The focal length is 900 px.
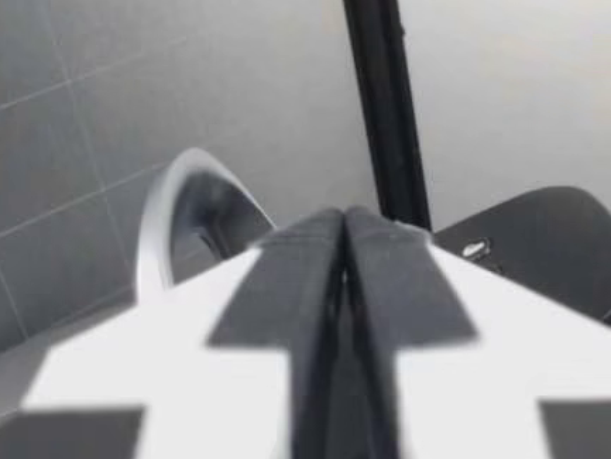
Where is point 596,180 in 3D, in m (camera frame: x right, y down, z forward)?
(0.190, -0.032, 0.579)

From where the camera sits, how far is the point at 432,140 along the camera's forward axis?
1.566 feet

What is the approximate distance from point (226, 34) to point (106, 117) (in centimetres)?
6.6

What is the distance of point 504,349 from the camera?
6.9 cm

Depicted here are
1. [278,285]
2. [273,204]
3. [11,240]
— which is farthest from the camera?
[273,204]

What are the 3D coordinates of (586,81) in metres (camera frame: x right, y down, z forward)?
(0.171, -0.090, 0.537)

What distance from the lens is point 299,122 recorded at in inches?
17.21

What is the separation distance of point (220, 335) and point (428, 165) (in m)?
0.416

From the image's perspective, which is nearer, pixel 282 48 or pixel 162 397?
pixel 162 397

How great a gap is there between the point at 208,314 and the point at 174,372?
0.039 ft

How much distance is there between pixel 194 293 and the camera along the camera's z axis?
3.28 inches

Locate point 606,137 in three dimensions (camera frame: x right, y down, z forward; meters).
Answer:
(0.194, -0.059, 0.570)

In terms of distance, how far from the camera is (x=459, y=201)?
50.6 cm

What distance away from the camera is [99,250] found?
15.64 inches

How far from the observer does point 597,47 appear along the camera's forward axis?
532mm

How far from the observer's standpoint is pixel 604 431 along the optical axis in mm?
57

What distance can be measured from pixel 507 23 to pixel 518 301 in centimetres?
42.8

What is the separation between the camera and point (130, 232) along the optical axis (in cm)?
40.4

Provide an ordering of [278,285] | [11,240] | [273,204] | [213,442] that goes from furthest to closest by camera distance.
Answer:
[273,204] > [11,240] > [278,285] > [213,442]

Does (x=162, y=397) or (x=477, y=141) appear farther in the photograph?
(x=477, y=141)

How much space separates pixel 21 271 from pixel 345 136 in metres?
0.170

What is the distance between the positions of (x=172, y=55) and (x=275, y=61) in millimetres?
53

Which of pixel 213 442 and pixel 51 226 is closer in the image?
pixel 213 442
